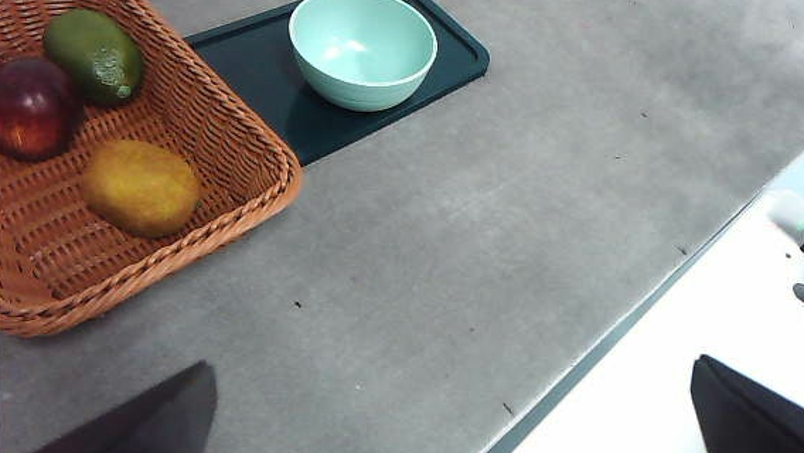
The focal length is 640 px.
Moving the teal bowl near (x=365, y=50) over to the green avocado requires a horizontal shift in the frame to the left.
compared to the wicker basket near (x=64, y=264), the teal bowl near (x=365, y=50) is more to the right in this shot.
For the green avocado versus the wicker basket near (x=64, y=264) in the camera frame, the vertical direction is up.
